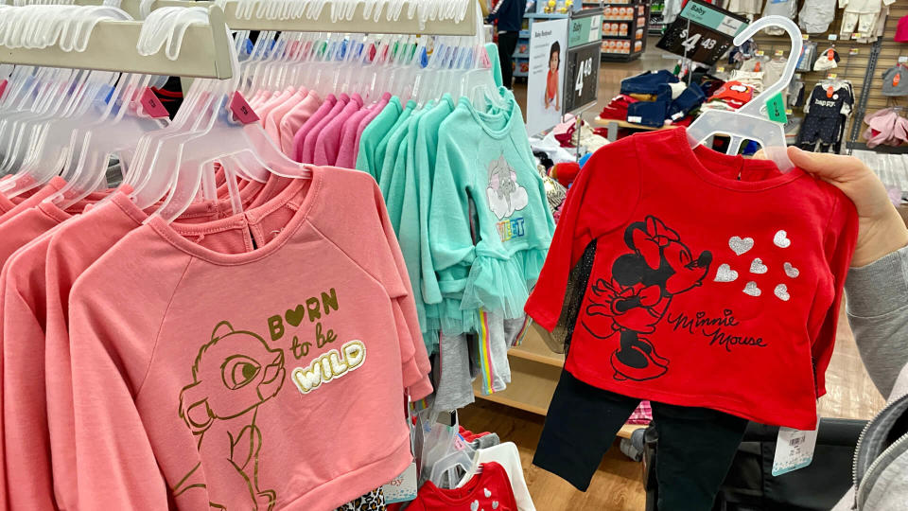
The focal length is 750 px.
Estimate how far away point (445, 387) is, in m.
1.116
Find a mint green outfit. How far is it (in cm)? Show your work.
Position in the image: (498, 210)
Endpoints: (493, 312), (500, 89)
Apparent size = √((500 - 493)² + (312 - 89)²) = 223 px
Physical size ≈ 31.8 cm
Depth = focal length · physical size / apparent size = 750 · 31.8 / 223 = 107.0 cm
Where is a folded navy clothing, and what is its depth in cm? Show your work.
Position in the image: (648, 82)
Endpoints: (621, 88), (677, 77)
Apparent size = √((677 - 621)² + (88 - 77)²) = 57 px
Physical size ≈ 22.5 cm
Depth = focal length · physical size / apparent size = 750 · 22.5 / 57 = 296.1 cm
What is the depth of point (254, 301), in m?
0.745
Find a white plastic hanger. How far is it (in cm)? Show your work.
Position in the image: (754, 109)
Endpoints: (735, 152), (786, 18)
Apparent size = √((786 - 735)² + (152 - 18)²) = 143 px
Physical size ≈ 16.3 cm
Depth = focal length · physical size / apparent size = 750 · 16.3 / 143 = 85.5 cm
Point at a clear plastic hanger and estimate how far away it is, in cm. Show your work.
Position in the image: (220, 149)
Endpoints: (158, 215), (254, 122)
Apparent size = √((254 - 158)² + (215 - 122)²) = 134 px
Physical size ≈ 13.1 cm
Depth = focal length · physical size / apparent size = 750 · 13.1 / 134 = 73.3 cm
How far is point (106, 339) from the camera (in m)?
0.657
